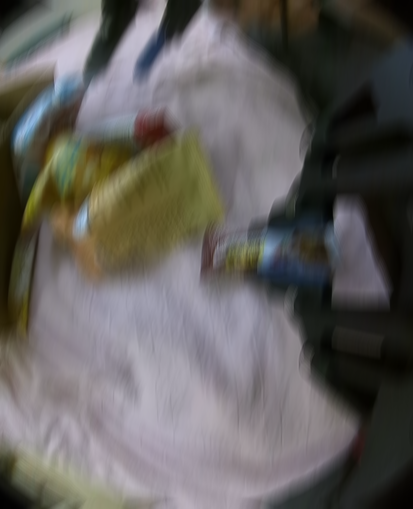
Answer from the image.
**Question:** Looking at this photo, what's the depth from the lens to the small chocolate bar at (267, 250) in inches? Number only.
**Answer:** 4.0

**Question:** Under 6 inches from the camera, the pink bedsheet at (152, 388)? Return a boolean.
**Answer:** true

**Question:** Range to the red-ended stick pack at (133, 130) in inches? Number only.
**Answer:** 4.3

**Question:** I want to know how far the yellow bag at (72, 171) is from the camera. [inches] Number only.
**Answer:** 3.7

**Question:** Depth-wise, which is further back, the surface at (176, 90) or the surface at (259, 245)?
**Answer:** surface at (176, 90)

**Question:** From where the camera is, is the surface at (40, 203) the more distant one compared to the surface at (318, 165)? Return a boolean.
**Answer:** true

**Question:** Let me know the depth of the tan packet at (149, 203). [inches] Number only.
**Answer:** 4.1

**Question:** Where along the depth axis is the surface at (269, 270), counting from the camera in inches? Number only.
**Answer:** 3.8

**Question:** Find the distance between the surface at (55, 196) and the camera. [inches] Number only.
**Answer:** 3.9

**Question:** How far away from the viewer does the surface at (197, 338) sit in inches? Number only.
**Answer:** 4.5

